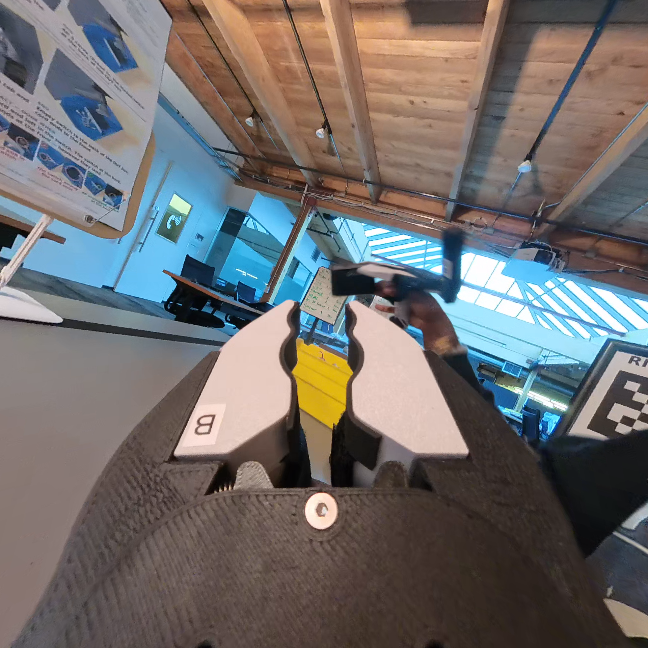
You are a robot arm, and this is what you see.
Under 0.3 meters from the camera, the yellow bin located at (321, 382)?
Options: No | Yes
No
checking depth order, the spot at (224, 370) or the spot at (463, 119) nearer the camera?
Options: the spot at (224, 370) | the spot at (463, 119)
the spot at (224, 370)
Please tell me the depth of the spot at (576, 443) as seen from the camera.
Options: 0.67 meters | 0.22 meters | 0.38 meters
0.38 meters
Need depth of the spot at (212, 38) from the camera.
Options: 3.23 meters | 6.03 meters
3.23 meters
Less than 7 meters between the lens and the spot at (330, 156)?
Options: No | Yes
Yes
